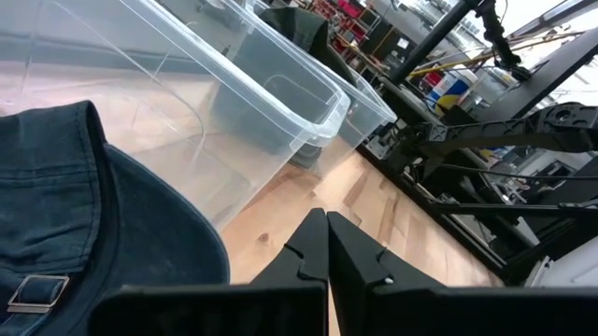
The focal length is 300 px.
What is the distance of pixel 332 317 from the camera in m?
0.284

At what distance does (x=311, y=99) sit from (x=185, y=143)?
0.186 metres

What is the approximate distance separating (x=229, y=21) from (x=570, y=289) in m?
0.384

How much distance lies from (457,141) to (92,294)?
63.4 cm

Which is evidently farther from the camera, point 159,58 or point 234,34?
point 234,34

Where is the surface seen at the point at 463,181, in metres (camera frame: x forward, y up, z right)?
(1.079, -0.038, 0.582)

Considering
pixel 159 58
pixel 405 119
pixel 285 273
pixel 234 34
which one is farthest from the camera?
pixel 405 119

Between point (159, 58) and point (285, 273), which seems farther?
point (159, 58)

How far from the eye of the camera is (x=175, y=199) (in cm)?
20.8

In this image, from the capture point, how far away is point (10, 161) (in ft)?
0.606

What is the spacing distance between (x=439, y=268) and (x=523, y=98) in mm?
756

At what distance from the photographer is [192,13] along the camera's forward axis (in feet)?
1.141

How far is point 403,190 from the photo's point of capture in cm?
75.3

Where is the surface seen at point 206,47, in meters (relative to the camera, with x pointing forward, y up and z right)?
(0.164, 0.068, -0.052)

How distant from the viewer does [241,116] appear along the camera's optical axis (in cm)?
18.0

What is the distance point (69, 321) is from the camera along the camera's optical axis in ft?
0.519

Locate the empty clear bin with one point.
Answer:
[234, 103]

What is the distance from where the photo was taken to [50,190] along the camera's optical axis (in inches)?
7.18
